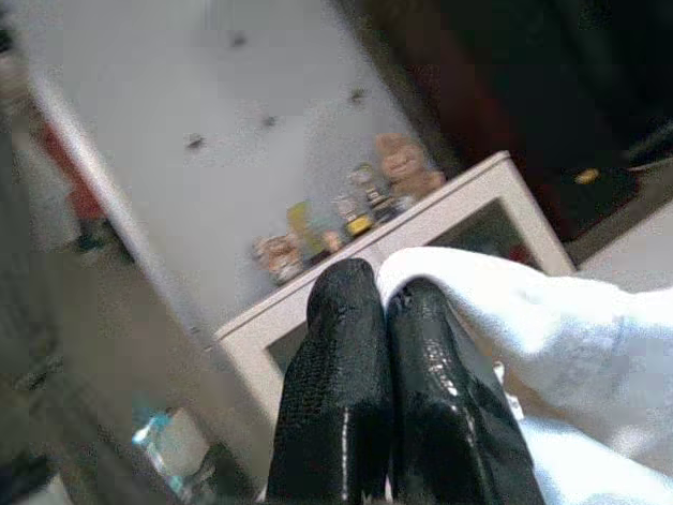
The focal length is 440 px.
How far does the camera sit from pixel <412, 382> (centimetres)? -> 6.3
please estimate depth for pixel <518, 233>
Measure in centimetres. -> 98.4
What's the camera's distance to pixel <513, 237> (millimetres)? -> 996
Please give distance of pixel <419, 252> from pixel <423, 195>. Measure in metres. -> 1.144
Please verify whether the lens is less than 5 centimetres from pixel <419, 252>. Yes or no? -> no
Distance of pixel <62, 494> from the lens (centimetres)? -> 101.8
